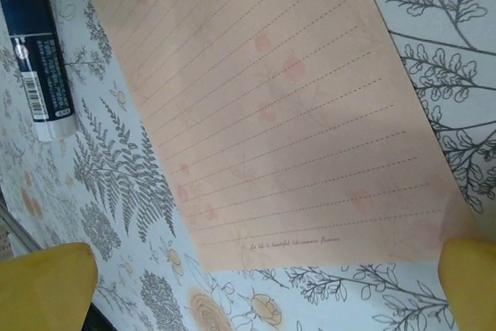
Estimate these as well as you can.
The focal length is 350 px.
TCP correction for the dark glue stick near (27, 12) (cm):
14.9 to the left; 4.5 up
gripper advance needed to reach the dark glue stick (cm):
15.7
